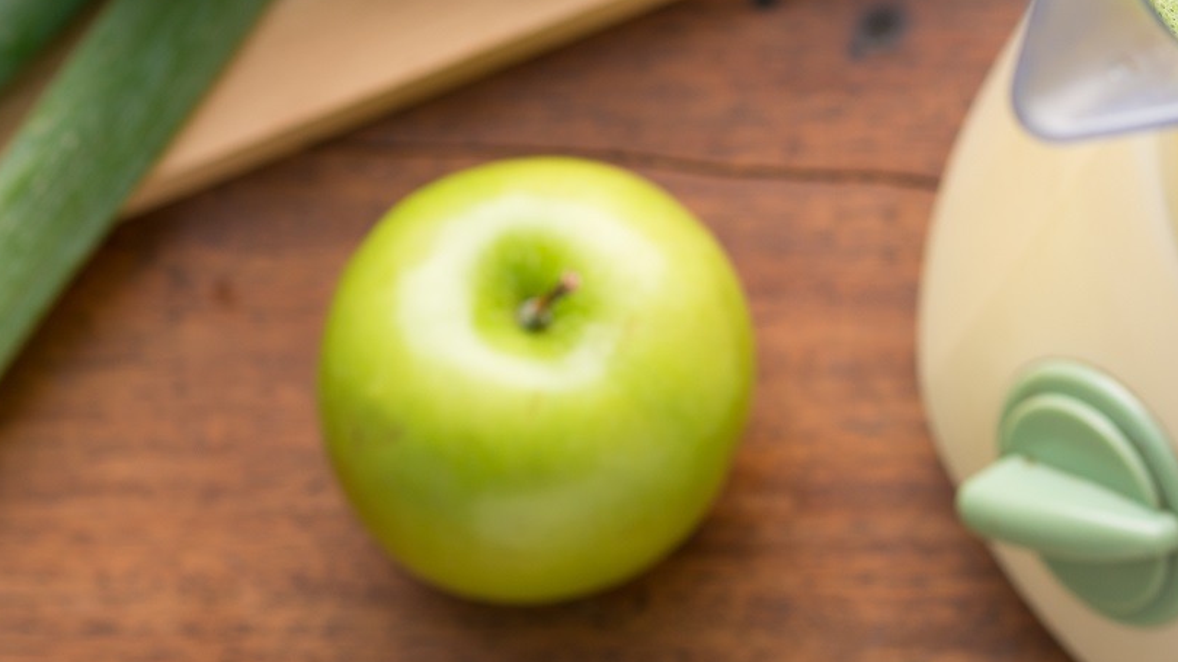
I want to know how far the green apple seen at column 535, row 379 is from the camera. Use inches.
22.1 inches.
Can you tell whether the green apple seen at column 535, row 379 is broader than 5.2 inches?
No.
Measure the straight-line distance from the green vegetable seen at column 108, row 111 to the green apple seen at column 535, row 379. Use inches.
3.8 inches.
